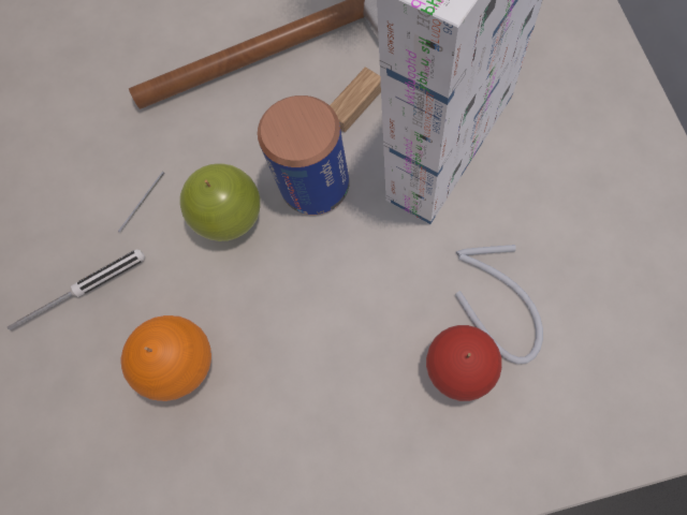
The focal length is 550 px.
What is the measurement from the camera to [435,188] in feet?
1.611

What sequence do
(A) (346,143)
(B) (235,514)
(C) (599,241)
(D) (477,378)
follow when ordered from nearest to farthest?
1. (D) (477,378)
2. (B) (235,514)
3. (C) (599,241)
4. (A) (346,143)

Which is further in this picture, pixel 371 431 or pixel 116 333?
pixel 116 333

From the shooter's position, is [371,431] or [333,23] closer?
[371,431]

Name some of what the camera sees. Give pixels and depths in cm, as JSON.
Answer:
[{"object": "screwdriver", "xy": [90, 282], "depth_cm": 56.8}, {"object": "can", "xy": [305, 153], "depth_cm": 48.4}, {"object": "block", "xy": [356, 98], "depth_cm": 60.7}]

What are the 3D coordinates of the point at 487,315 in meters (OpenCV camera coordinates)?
(0.141, 0.057, 0.532)

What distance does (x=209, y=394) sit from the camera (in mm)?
532

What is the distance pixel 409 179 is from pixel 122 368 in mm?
301

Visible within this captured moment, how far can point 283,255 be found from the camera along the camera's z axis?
0.573 m

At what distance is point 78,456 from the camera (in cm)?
52.5

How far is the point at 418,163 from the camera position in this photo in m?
0.470

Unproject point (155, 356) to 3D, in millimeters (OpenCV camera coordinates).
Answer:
(-157, 83, 477)

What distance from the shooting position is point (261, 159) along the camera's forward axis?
0.614 metres

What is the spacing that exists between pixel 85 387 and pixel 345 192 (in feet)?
1.028

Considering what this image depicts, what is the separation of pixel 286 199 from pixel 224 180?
0.068 m

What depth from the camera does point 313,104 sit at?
50.1 cm

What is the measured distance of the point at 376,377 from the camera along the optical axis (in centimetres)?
52.2

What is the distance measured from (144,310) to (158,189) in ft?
0.440
